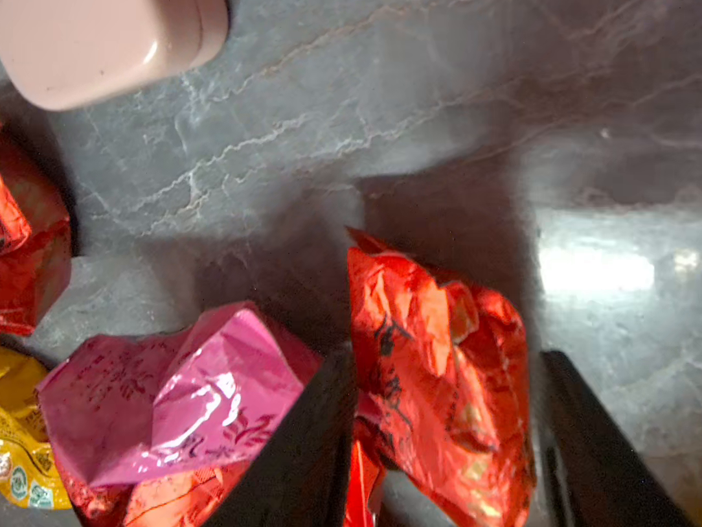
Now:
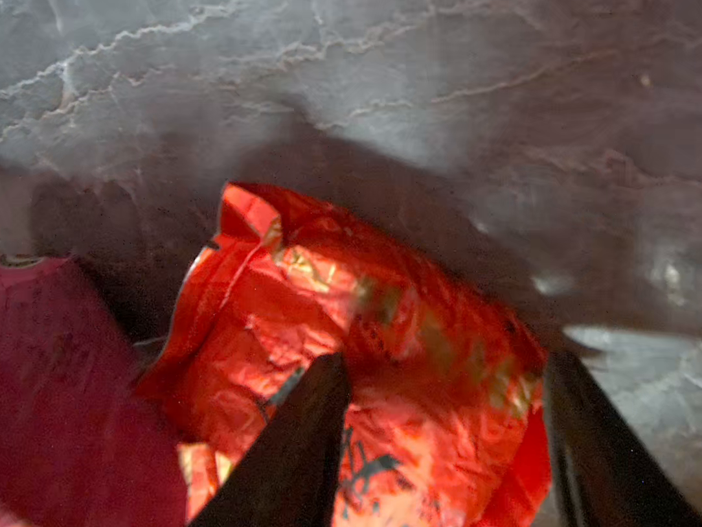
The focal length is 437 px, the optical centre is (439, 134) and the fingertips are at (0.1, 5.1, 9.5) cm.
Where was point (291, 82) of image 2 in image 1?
[348, 167]
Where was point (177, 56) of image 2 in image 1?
[267, 158]
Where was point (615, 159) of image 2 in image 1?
[594, 194]
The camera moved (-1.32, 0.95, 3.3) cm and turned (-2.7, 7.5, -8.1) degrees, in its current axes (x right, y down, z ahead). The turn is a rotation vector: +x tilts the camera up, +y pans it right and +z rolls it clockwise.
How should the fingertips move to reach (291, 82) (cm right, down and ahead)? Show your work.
Match in image 1: (348, 167)
Lens distortion: small, but non-square pixels can throw off triangulation
Depth by eye ≈ 10.7 cm
Right of the camera = (x - centre x) * depth / focal length = (291 - 439) * 10.7 / 437 = -3.6 cm
Down from the camera = (y - centre y) * depth / focal length = (82 - 134) * 10.7 / 437 = -1.3 cm
Offset = (right, down, depth) - fingertips = (-3.6, -1.3, 10.7) - (0.1, 5.1, 9.5) = (-3.7, -6.4, 1.2) cm
Between the fingers? no
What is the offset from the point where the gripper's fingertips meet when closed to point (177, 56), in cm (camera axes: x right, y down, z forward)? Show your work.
Match in image 1: (267, 158)
Lens distortion: small, but non-square pixels can throw off triangulation
Depth by eye ≈ 11.2 cm
Right of the camera = (x - centre x) * depth / focal length = (177 - 439) * 11.2 / 437 = -6.7 cm
Down from the camera = (y - centre y) * depth / focal length = (56 - 134) * 11.2 / 437 = -2.0 cm
Offset = (right, down, depth) - fingertips = (-6.7, -2.0, 11.2) - (0.1, 5.1, 9.5) = (-6.8, -7.1, 1.7) cm
Between the fingers? no
